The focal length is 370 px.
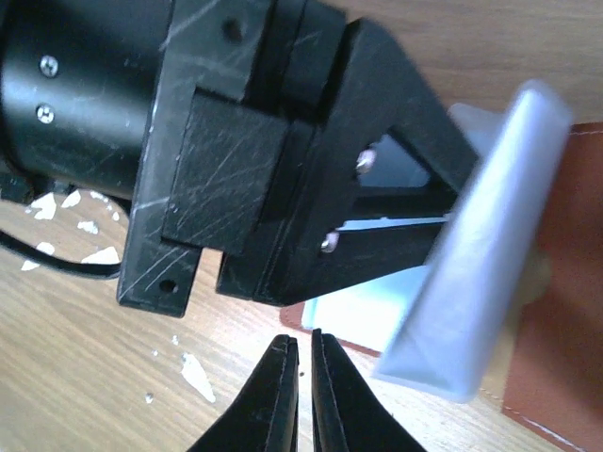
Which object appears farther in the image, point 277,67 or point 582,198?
point 582,198

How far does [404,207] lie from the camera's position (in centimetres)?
12.4

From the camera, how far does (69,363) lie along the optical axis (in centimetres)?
24.6

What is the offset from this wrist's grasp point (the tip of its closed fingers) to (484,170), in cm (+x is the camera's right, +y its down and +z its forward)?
(4.8, -4.8, 0.2)

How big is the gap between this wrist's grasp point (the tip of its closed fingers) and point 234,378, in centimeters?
11.5

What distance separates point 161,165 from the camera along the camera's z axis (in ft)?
0.192

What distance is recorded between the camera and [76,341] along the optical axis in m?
0.243

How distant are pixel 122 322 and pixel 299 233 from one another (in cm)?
19.2

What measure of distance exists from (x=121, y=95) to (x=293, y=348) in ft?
0.213

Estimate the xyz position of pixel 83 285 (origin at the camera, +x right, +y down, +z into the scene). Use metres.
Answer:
(-0.145, 0.039, 0.242)

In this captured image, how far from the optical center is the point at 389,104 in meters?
0.076

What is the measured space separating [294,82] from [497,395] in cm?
14.5

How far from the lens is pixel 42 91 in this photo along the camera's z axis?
0.238 feet

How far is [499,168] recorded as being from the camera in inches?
3.80

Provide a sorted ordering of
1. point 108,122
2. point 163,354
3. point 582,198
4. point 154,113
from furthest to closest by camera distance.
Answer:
point 163,354 → point 582,198 → point 108,122 → point 154,113

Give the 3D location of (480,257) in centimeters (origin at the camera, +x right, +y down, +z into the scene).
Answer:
(4.8, 0.8, 10.0)

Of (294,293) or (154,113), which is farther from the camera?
(294,293)

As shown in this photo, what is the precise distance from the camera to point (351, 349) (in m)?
0.169

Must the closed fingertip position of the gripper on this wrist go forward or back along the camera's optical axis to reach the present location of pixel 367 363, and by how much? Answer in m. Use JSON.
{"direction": "forward", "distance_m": 0.070}

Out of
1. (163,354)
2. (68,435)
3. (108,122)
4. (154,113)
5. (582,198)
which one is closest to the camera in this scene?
(154,113)

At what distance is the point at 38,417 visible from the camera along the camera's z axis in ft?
0.842

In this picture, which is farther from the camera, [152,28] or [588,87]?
[588,87]

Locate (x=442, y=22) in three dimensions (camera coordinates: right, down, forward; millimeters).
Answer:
(60, -88, 157)

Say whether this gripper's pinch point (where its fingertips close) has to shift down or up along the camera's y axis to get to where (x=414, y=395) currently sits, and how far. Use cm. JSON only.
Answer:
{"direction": "down", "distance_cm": 4.0}

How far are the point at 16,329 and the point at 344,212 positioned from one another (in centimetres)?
29.9

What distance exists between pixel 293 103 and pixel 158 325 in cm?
18.4

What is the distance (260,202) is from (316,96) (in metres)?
0.026
